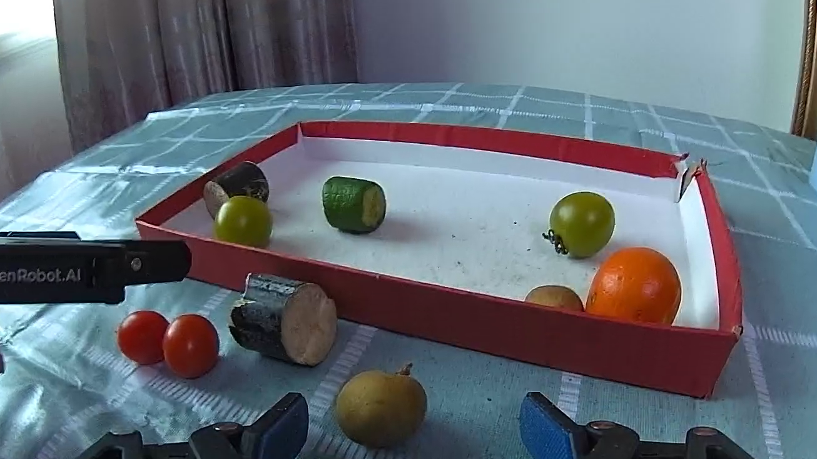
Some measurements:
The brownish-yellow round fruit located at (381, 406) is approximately 3.1 cm in width.
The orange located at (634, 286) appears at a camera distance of 16.0 cm.
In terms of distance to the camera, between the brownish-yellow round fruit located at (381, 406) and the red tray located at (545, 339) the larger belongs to the red tray.
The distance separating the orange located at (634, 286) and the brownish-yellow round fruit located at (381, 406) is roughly 10.0 cm.
